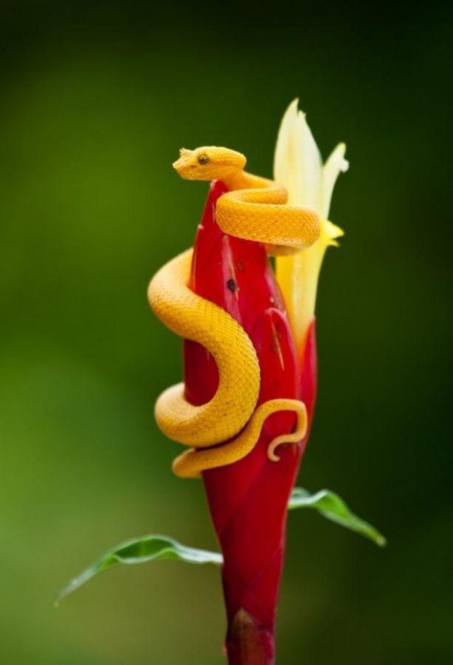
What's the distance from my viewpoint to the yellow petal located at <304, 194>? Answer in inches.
17.5
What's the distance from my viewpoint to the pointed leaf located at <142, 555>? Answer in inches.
17.6
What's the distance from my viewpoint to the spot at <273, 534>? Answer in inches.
17.0
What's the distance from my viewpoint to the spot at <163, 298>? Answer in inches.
16.5
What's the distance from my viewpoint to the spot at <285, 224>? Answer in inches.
16.4
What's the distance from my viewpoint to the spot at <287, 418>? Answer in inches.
16.7
